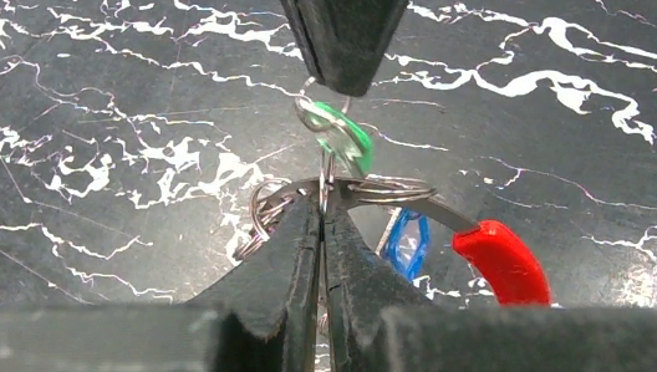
How far off is point (41, 174) from whoever took this picture? 33.6 centimetres
How far off is point (436, 279) from whoever took this picture? 26.2 centimetres
How far off is point (521, 5) from whoever took this picture? 32.5 centimetres
How far off is point (193, 284) from whoever took this picture? 28.4 centimetres
How far off is point (423, 274) from whoever took this picture? 26.4 centimetres
How far off is point (37, 331) from whoever took this picture? 3.3 centimetres
What is the distance between the camera and point (465, 120)? 29.7 centimetres
Estimate the real-world distance between point (423, 274) and point (436, 279). 0.6 centimetres
